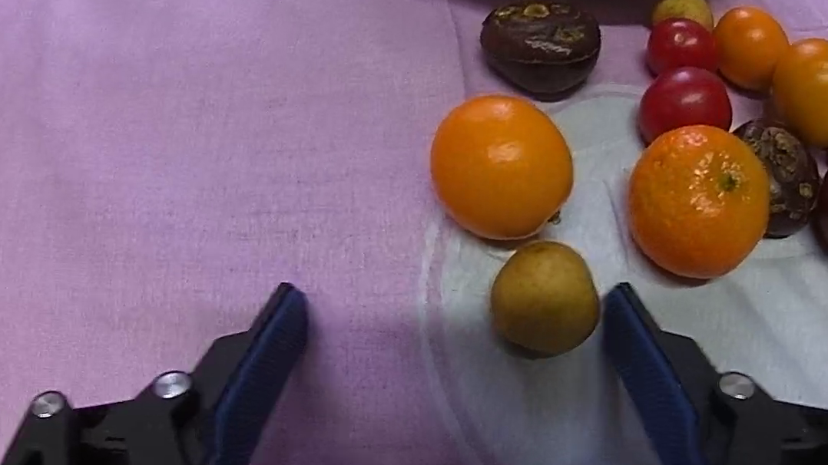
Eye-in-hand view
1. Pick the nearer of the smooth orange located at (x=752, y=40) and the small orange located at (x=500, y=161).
The small orange.
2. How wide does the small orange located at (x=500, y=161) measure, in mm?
35 millimeters.
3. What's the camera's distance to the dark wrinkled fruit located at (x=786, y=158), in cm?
13.0 centimeters.
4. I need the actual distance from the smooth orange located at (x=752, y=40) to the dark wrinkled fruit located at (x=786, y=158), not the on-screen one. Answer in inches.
2.1 inches.
